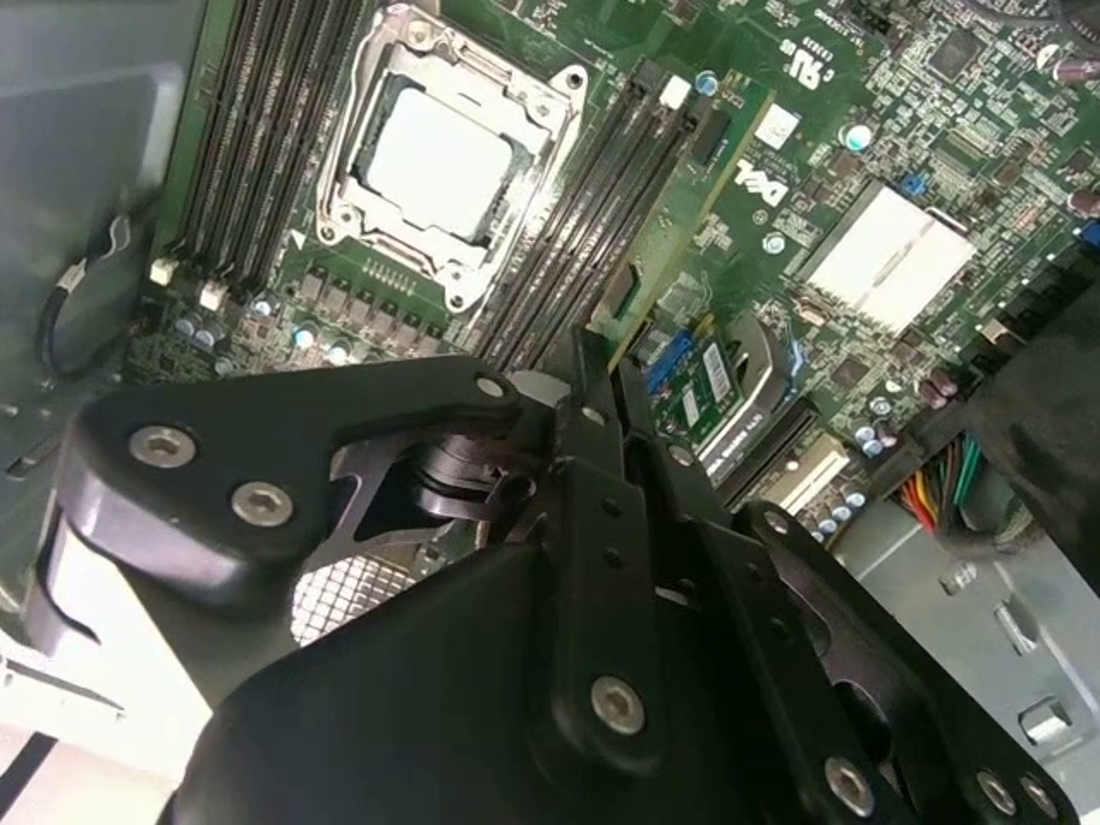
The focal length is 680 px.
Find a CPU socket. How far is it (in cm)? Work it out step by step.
Position in the image: (452, 145)
Opposite edges: (407, 265), (484, 47)
Size in pixels = √((484 − 407)² + (265 − 47)²) = 231 px
Real size ≈ 8.3 cm
Distance from the camera = focal length × real size ÷ size in pixels = 680 × 8.3 ÷ 231 = 24.4 cm
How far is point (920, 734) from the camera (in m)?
0.09
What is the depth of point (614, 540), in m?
0.09
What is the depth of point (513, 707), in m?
0.07
